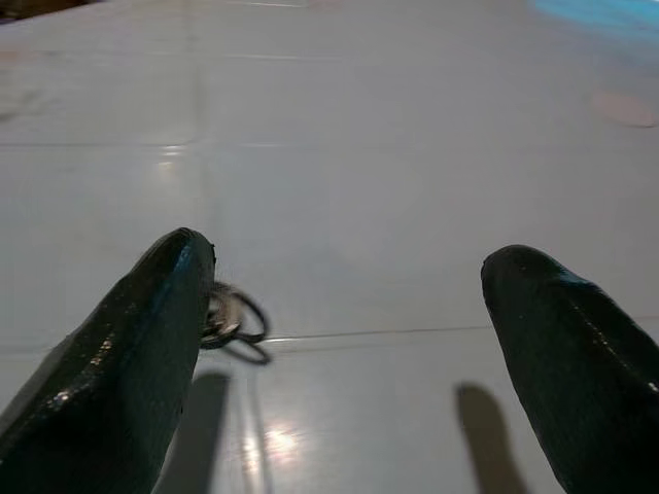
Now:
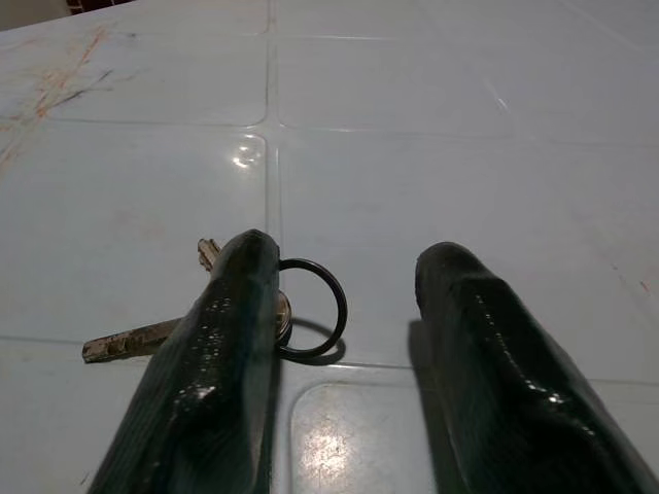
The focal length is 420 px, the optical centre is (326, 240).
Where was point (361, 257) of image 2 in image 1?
[289, 254]
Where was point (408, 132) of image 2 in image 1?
[323, 144]
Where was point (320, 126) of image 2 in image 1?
[246, 141]
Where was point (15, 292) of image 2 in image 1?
out of view
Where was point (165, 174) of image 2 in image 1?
[104, 192]
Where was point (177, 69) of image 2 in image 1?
[103, 90]
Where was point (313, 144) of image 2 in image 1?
[241, 159]
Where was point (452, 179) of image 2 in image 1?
[361, 184]
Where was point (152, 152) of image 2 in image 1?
[89, 173]
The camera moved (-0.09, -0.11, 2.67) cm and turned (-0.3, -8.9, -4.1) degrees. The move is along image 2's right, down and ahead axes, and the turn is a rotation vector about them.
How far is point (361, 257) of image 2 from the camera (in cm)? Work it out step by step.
In image 1: (289, 254)
Lens distortion: small
Corrected for the turn = (289, 254) rotated by (0.3, 8.9, 4.1) degrees = (353, 251)
Parallax in x = 353 − 361 = -8 px, too small to triangulate
Estimated depth ≈ 13.2 cm
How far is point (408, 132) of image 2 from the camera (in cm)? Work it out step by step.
In image 1: (323, 144)
Lens distortion: small
Corrected for the turn = (323, 144) rotated by (0.3, 8.9, 4.1) degrees = (396, 143)
Parallax in x = 396 − 408 = -12 px
Pixels from centre = 396 − 326 = 70 px
Depth = (focal length × move right − pixels from centre × move ahead) ÷ parallax = (420 × (-0.09) − 70 × 2.67) ÷ (-12) = (-37.8 − 186.9) ÷ (-12) = -224.7 ÷ (-12) = 18.7 cm
